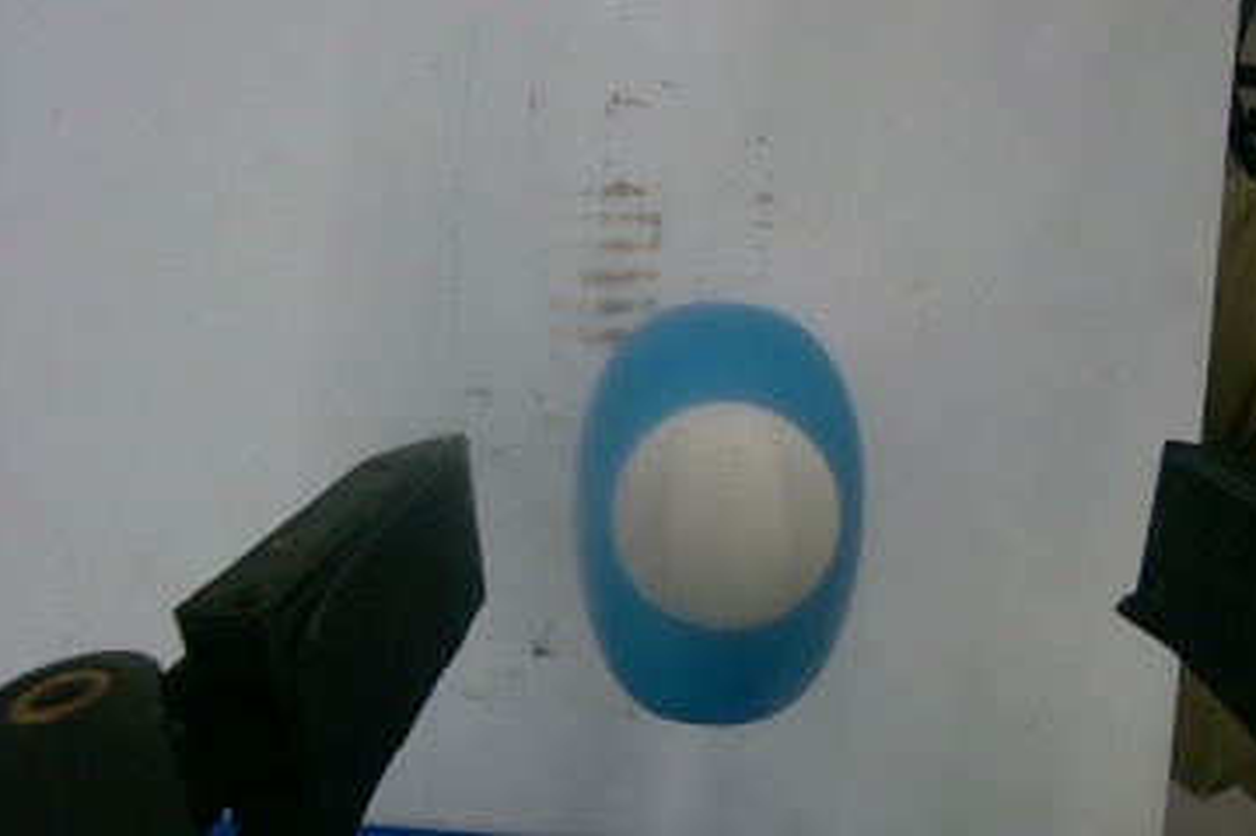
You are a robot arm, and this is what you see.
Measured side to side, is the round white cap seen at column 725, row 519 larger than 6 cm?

no

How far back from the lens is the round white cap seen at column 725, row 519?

It's roughly 0.101 m from the lens.

